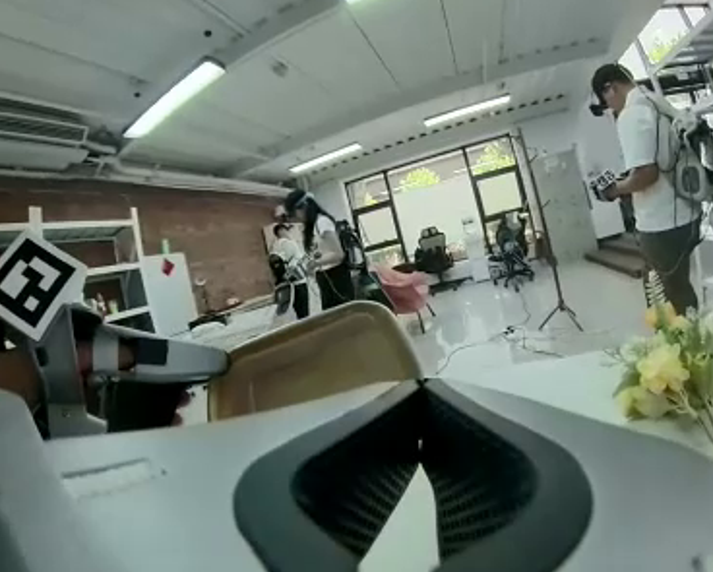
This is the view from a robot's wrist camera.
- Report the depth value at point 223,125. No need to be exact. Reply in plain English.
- The camera is 3.0 meters from point 223,125.
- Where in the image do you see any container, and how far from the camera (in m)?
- 316,357, 0.3 meters
